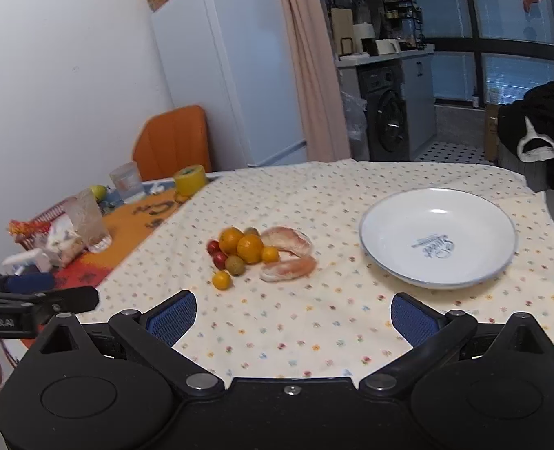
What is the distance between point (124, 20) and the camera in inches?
43.90

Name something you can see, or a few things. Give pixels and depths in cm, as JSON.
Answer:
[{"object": "white plate", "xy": [439, 237], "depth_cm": 37.0}]

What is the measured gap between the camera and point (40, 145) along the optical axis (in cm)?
101.1

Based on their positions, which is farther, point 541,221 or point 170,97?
point 170,97

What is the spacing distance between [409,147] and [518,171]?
127.3 centimetres

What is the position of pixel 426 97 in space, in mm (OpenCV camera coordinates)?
(1287, -1106, 2243)

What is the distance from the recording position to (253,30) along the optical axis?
3.444 feet

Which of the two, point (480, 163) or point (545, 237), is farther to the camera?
point (480, 163)

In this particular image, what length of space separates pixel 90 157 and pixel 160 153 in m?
0.353

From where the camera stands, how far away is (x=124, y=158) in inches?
52.89

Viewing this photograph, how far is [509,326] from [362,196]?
467 mm

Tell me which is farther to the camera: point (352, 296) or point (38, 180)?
point (38, 180)

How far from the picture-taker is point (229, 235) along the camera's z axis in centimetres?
44.4

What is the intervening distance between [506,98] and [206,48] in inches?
97.19

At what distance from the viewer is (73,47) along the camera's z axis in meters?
0.987

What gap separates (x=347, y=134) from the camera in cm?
146.4

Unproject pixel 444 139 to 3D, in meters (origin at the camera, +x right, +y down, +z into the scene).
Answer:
(1.586, -0.811, 2.497)

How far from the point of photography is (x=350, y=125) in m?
1.573
